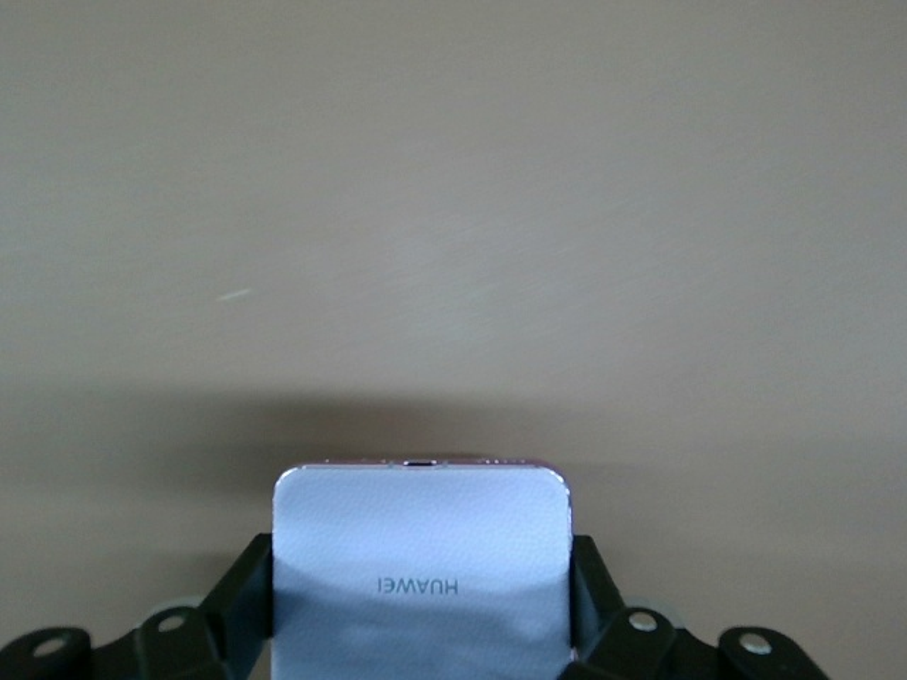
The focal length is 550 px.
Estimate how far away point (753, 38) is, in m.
0.189
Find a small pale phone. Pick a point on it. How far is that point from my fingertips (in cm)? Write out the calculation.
Where the fingertips would meet: pixel (423, 553), depth ≈ 16.4 cm
Small pale phone: pixel (423, 567), depth ≈ 12.7 cm
Ahead = object depth - fingertip depth = 12.7 - 16.4 = -3.7 cm
Right of the fingertips ≈ 0.2 cm
Down from the fingertips ≈ -1.1 cm
Total distance = √(ahead² + right² + down²) = √((-3.7)² + 0.2² + (-1.1)²) = 3.9 cm
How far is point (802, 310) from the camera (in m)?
0.190
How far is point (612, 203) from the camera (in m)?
0.185
